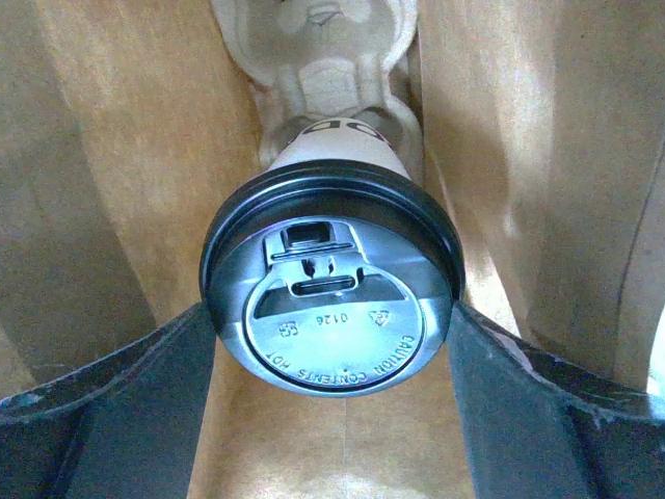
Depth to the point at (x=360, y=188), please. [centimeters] Roughly 12.8 centimeters
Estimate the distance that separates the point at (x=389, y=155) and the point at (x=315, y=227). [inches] Roughly 2.4 inches
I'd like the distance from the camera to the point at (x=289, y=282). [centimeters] Roughly 13.2 centimeters
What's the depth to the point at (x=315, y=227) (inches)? Roughly 4.9 inches
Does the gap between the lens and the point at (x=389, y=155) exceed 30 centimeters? No
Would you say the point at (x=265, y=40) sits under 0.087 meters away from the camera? No
